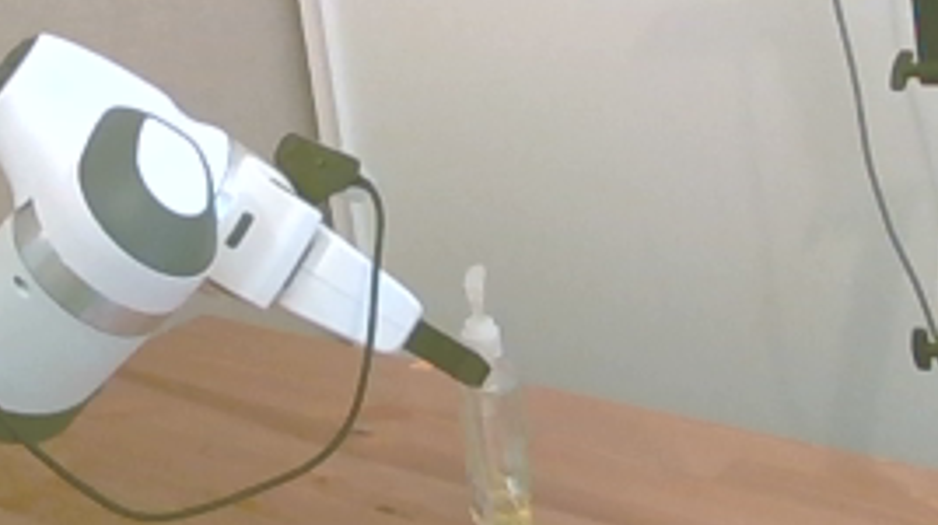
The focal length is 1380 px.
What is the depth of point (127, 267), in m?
0.67
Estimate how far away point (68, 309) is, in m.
0.67
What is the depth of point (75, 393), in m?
0.69
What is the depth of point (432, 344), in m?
0.84
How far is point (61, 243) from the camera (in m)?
0.67
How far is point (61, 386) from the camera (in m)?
0.69
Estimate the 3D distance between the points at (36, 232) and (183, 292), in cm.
7.8
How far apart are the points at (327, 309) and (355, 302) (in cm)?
1.6
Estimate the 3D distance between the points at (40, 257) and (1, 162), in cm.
8.8
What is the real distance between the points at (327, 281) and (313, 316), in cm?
2.1
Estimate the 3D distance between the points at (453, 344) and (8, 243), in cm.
28.8
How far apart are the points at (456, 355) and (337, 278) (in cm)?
13.0
